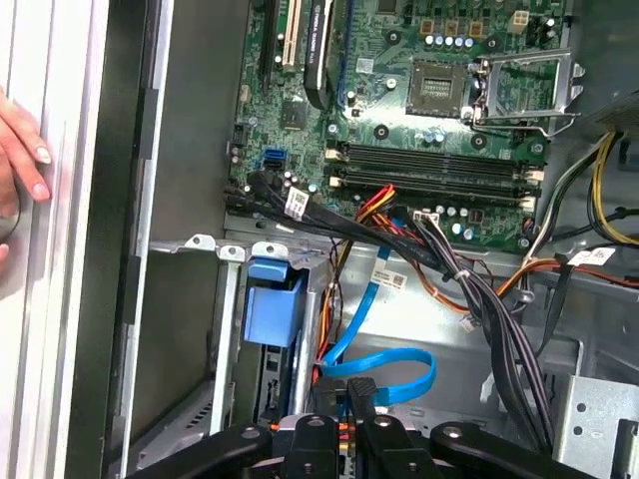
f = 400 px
Input: Compute the depth difference, the surface at x=466, y=363 minus the surface at x=114, y=345. (in centimeters)
Output: 14.6
Input: Compute the depth difference, the surface at x=50, y=180 minus the surface at x=266, y=114. (in centimeters)
Output: 4.9
Input: Compute the depth difference, the surface at x=217, y=226 minus the surface at x=311, y=79. (in centimeters)
Output: 6.9
